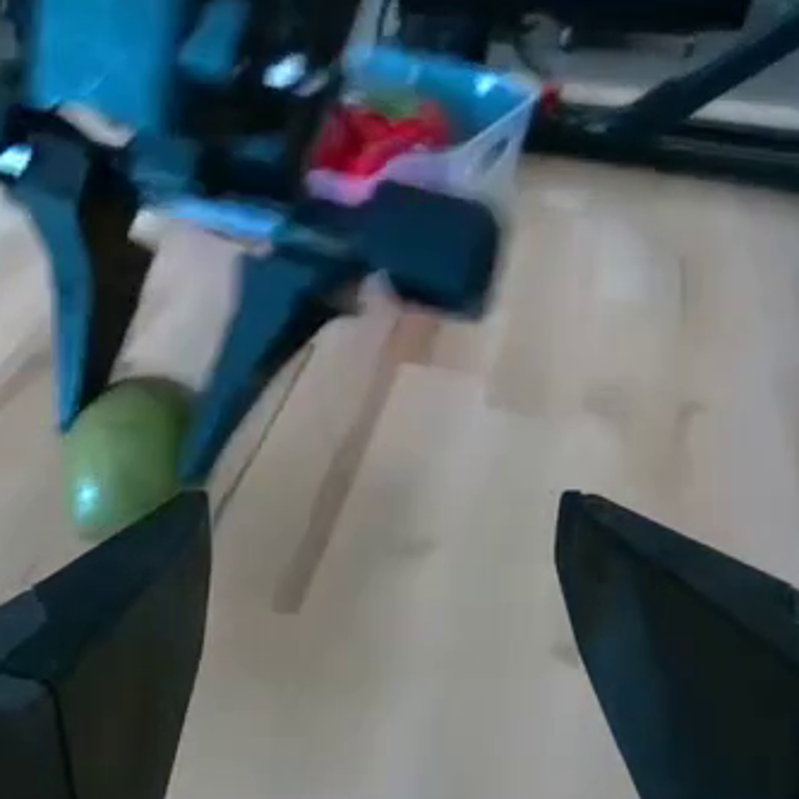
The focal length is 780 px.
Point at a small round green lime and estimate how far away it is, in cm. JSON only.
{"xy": [125, 437], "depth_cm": 23.9}
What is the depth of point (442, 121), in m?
0.490
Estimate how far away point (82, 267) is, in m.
0.241
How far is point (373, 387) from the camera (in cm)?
37.1
